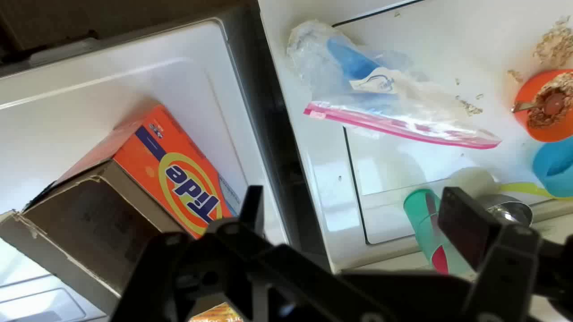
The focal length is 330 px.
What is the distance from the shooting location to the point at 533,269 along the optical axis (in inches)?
3.46

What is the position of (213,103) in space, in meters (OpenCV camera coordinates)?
(-0.119, -0.094, 0.519)

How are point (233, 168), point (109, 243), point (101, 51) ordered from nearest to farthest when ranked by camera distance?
point (109, 243), point (101, 51), point (233, 168)

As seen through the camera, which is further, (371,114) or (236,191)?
(236,191)

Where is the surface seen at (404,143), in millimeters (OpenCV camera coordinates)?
(201, -33, 569)

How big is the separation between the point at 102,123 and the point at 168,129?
11.9cm

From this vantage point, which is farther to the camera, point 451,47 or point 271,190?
point 271,190

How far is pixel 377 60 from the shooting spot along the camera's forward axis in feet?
1.467

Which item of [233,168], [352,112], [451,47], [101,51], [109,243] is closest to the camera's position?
[352,112]

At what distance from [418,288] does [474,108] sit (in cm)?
53.9

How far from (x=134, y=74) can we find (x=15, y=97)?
0.179 meters

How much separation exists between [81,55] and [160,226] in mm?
282

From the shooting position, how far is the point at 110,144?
1.368 ft

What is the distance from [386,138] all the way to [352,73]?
0.163 metres

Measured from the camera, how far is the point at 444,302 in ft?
0.276

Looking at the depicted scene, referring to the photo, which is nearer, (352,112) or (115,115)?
(352,112)

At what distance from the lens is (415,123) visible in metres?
0.347

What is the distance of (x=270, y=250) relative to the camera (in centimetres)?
9.6

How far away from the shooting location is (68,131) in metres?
0.518

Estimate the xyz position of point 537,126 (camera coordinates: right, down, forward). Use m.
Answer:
(0.401, -0.058, 0.529)

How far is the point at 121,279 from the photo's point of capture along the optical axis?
0.404 metres

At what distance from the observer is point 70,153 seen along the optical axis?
1.759 ft

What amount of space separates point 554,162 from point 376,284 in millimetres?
664
